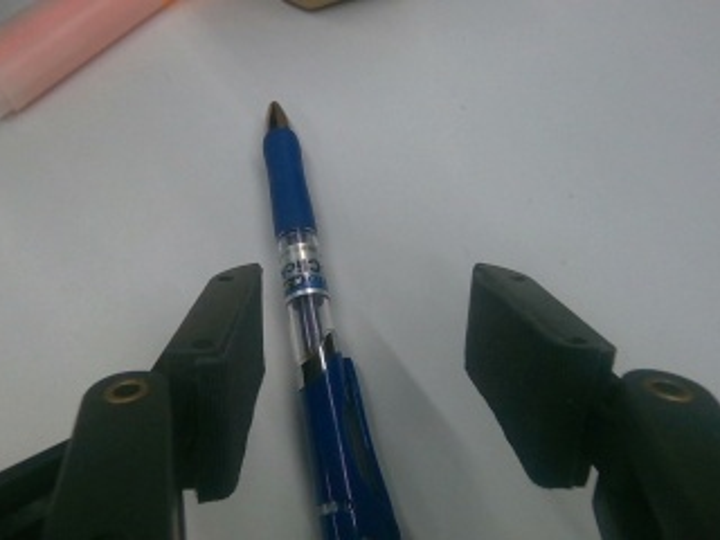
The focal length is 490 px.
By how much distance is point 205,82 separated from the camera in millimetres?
174

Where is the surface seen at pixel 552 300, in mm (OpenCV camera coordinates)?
(32, 5, 85)

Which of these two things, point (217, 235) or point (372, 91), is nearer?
point (217, 235)

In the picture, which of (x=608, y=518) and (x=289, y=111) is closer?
(x=608, y=518)

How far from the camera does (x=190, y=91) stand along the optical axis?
171mm

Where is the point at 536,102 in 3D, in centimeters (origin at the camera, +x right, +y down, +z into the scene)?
(6.4, -6.1, 18.4)

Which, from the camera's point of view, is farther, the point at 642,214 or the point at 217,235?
the point at 642,214

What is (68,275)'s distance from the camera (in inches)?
5.12

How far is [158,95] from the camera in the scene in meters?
0.17

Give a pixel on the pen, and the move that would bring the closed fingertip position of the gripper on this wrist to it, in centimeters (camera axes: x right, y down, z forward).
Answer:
(293, 212), offset (-1.7, -2.3, 2.4)

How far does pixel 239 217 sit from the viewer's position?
0.15 meters

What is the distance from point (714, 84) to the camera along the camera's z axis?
19.8 centimetres

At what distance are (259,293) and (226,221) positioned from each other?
0.199 ft

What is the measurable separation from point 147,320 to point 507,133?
0.435ft

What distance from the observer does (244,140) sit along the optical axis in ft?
0.53

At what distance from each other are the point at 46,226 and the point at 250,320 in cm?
9.4

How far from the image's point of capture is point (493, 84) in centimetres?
18.7

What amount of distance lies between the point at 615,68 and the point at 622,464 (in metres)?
0.18
